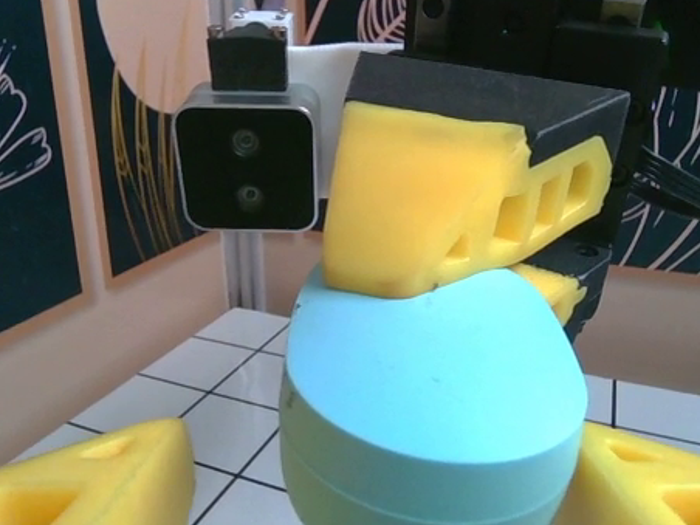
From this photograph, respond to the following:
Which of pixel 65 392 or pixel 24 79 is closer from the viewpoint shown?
pixel 24 79

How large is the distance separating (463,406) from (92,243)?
63.2cm

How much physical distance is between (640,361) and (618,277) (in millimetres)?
106

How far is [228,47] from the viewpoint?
0.175 m

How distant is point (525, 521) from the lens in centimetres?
7.2

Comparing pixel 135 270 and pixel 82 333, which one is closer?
pixel 82 333

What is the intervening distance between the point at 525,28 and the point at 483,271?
0.071 meters

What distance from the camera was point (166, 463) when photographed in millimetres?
88

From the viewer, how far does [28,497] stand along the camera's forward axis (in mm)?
76

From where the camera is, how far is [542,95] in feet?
0.373

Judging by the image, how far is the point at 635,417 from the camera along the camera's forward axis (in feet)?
2.013

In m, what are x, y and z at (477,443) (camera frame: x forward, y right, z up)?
(0.067, 0.014, -0.020)

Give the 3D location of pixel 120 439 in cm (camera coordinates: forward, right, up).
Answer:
(8.7, -3.2, -2.5)

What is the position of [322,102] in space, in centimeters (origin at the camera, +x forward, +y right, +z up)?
(19.1, -0.9, 5.0)

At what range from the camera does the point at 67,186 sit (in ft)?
1.955

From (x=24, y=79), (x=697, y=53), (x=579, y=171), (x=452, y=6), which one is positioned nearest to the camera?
(x=579, y=171)

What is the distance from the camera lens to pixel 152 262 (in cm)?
72.9

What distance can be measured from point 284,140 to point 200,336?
0.641 m

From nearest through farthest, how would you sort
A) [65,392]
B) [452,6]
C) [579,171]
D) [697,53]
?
[579,171] < [452,6] < [697,53] < [65,392]

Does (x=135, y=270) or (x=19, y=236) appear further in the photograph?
(x=135, y=270)

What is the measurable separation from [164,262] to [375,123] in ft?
2.256

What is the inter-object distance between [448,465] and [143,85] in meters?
0.689

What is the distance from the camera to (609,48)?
13.2 centimetres
